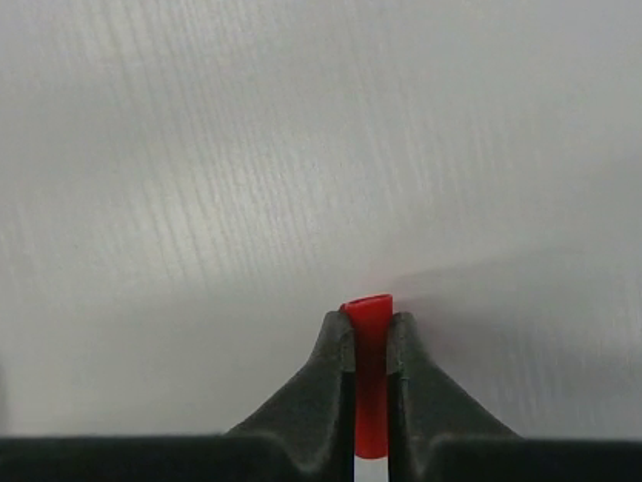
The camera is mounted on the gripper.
Question: Is pixel (370, 46) less than 7.5 cm out from the lens?
Answer: No

Question: Is the distance from the camera to pixel (165, 244) greater than the distance to pixel (267, 431)?
Answer: Yes

Question: Need depth of pixel (382, 85) from the camera. In cm, please. Tell me briefly.
Answer: Looks like 15.3 cm.

Question: So how far away from us is pixel (396, 162) in this picture? In cm, please. Tell me briefly.
Answer: 15.6 cm or so.

Question: Can you tell how far pixel (421, 33) is from the camera? In cm, please. Tell me briefly.
Answer: Pixel (421, 33) sits about 14.9 cm away.

Question: distance from camera to pixel (22, 250)? In cm, please. Tell me briefly.
Answer: It's 19.4 cm away.

Question: Based on this photo, what's the distance between pixel (396, 162) and pixel (370, 46)? In cm, please. Tell me briefly.
Answer: 2.9 cm

